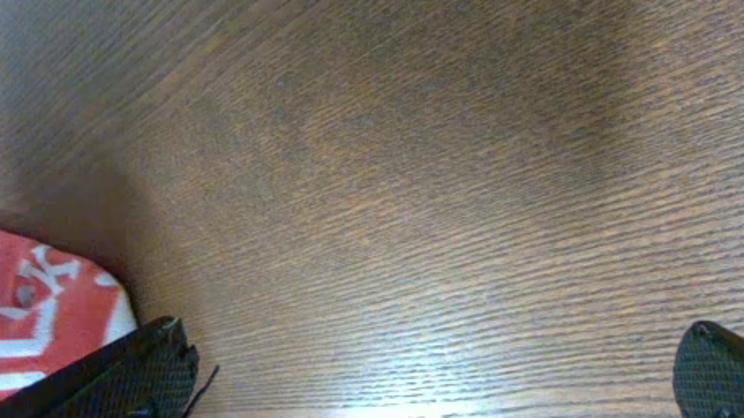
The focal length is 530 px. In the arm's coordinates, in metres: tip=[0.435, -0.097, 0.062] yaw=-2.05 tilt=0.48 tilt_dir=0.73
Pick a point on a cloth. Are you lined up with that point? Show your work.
Cloth: pixel (25, 308)
Spot straight below the gripper: (536, 218)
Gap right in the image: about -0.250 m
Gap up in the image: about -0.086 m
Image right, in the arm's axes = (cos(yaw), sin(yaw)) = (cos(-2.05), sin(-2.05)) = (-0.461, -0.887)
Image up, in the arm's axes = (-sin(yaw), cos(yaw)) = (0.887, -0.461)
Move = gap right * image right + gap up * image up = -0.250 * (-0.461, -0.887) + (-0.086) * (0.887, -0.461) = (0.039, 0.261) m
New position = tip + move = (0.435, -0.097) + (0.039, 0.261) = (0.474, 0.164) m
Distance to move = sqrt(0.039^2 + 0.261^2) = 0.264 m
Lined up (within 0.02 m)? 0.264 >= 0.02, so no
